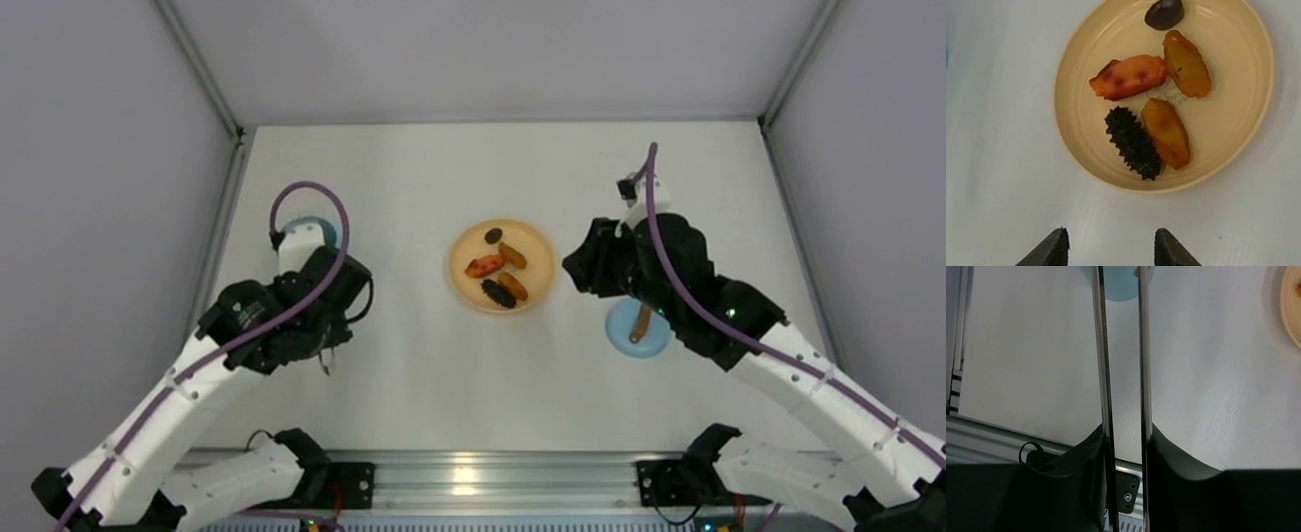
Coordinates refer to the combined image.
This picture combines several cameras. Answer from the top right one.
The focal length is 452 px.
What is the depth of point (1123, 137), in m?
0.387
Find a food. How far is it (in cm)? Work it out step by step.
Position in the image: (1152, 104)
Edges: (1150, 98), (1184, 166)
Span in pixels = √((1184 - 1150)² + (166 - 98)²) = 76 px
True span ≈ 6.7 cm
Depth = focal length × true span / span in pixels = 452 × 6.7 / 76 = 39.8 cm
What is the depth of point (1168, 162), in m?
0.381
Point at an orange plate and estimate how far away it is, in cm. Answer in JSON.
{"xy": [1240, 118], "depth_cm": 37.1}
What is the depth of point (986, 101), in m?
0.488
